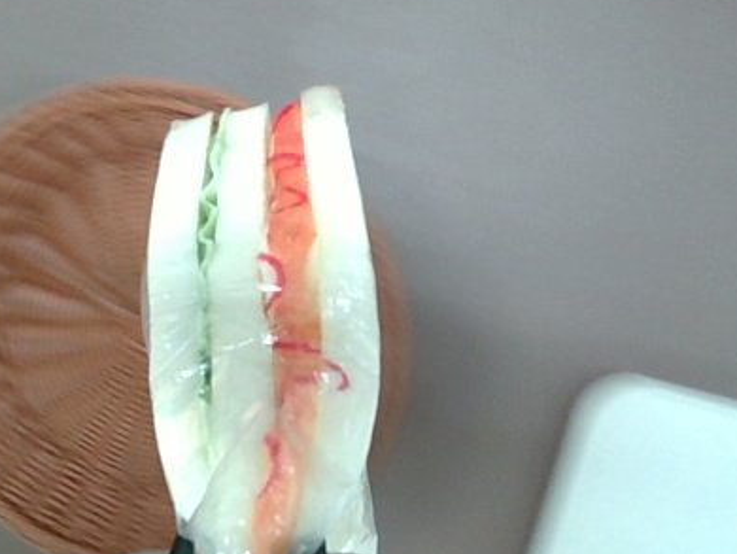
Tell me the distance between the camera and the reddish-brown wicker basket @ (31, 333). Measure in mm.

457

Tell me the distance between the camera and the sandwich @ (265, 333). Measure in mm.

142

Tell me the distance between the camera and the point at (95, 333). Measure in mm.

456

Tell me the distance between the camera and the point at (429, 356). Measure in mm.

469

